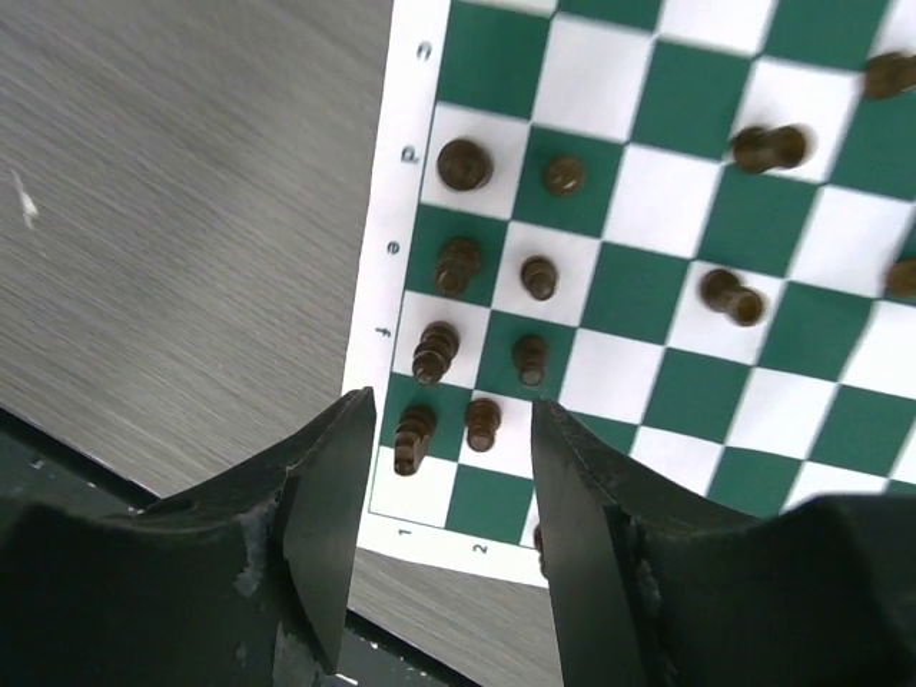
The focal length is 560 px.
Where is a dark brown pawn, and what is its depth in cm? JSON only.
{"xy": [434, 354], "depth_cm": 20.7}
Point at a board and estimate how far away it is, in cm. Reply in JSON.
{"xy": [787, 408], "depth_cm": 23.4}
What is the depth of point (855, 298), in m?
0.218
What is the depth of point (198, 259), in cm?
23.9
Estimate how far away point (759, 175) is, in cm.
20.8
